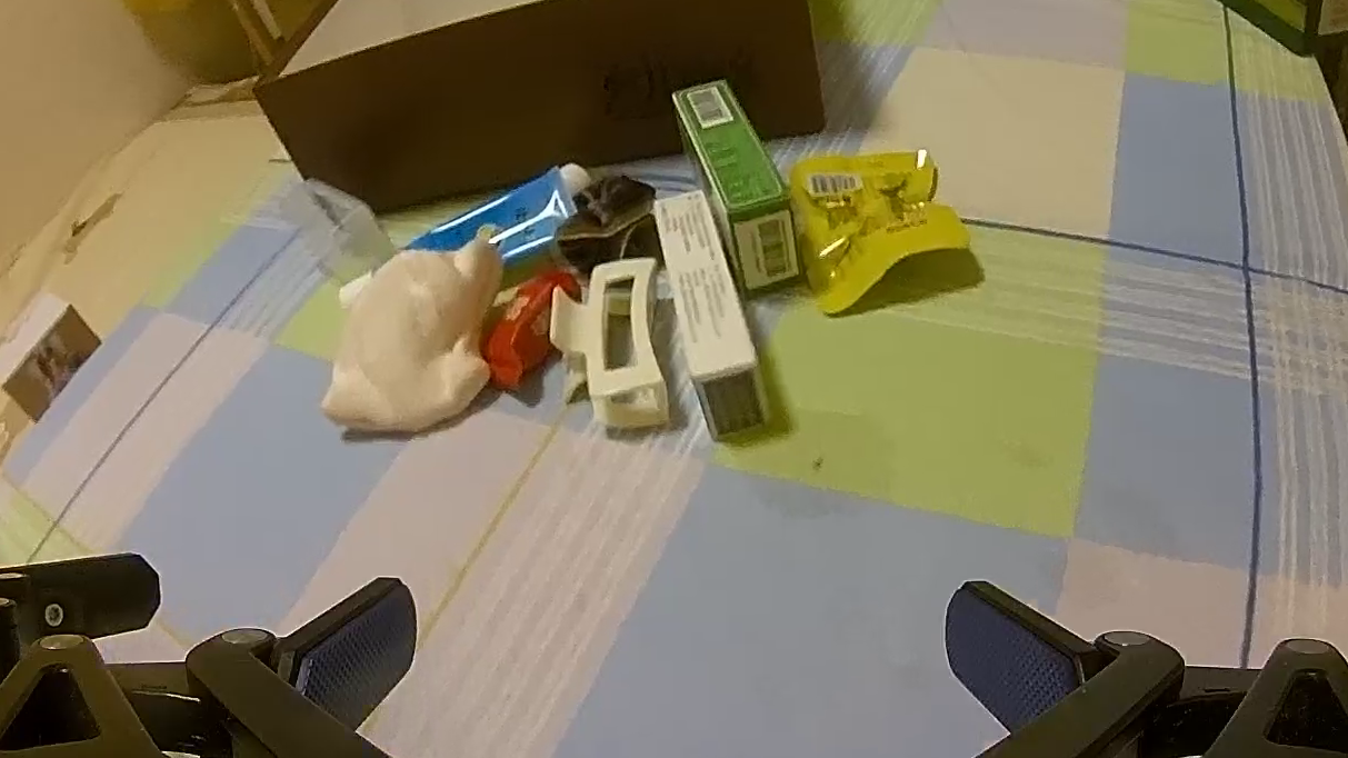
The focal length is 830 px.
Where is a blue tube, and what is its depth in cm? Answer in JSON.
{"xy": [525, 219], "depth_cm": 44.7}
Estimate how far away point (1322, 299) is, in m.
0.32
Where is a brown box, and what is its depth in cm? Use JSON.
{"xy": [493, 48], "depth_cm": 43.3}
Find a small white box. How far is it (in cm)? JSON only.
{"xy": [704, 295], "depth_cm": 35.2}
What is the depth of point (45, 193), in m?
1.43
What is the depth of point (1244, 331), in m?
0.32
